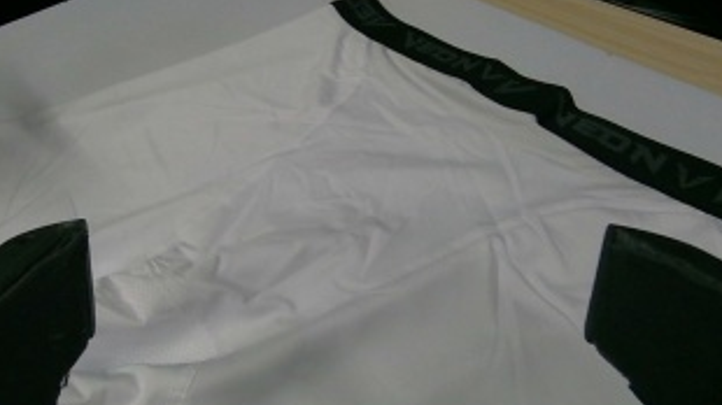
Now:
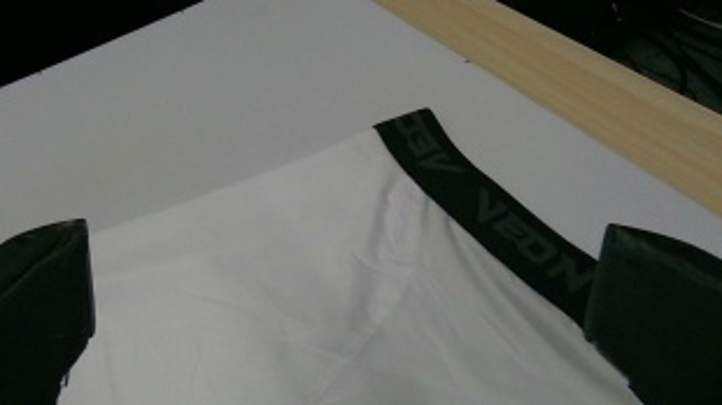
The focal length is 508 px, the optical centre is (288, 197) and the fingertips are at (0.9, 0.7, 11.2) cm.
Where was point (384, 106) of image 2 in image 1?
out of view
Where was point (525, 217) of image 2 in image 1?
[437, 43]
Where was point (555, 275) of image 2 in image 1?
[455, 66]
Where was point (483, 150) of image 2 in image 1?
[409, 14]
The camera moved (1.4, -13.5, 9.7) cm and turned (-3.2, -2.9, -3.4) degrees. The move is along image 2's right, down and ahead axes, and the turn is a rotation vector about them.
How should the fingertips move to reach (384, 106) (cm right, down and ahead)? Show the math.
Same point in image 1: out of view, so can't triangulate
Estimated depth ~ 32.3 cm
Right of the camera = (x - centre x) * depth / focal length = (384 - 288) * 32.3 / 508 = 6.1 cm
Down from the camera = (y - centre y) * depth / focal length = (106 - 197) * 32.3 / 508 = -5.8 cm
From the fingertips = (right, down, depth) - fingertips = (6.1, -5.8, 32.3) - (0.9, 0.7, 11.2) = (5.2, -6.5, 21.1) cm
Between the fingers? no
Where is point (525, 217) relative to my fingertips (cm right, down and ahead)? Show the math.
Same point in image 1: (437, 43)
Lens distortion: small
Corrected for the turn = (437, 43) rotated by (3.2, 2.9, 3.4) degrees = (479, 19)
Disparity in y = 19 - 217 = -198 px
Pixels from centre = 19 - 197 = -178 px
Depth = (focal length * move down - pixels from centre * move ahead) / disparity = (508 * (-13.5) - (-178) * 9.7) / (-198) = (-6858 - (-1726.6)) / (-198) = -5131.4 / (-198) = 25.9 cm
Right of the camera = (x - centre x) * depth / focal length = (525 - 288) * 25.9 / 508 = 12.1 cm
Down from the camera = (y - centre y) * depth / focal length = (217 - 197) * 25.9 / 508 = 1.0 cm
From the fingertips = (right, down, depth) - fingertips = (12.1, 1.0, 25.9) - (0.9, 0.7, 11.2) = (11.2, 0.3, 14.7) cm
Between the fingers? no
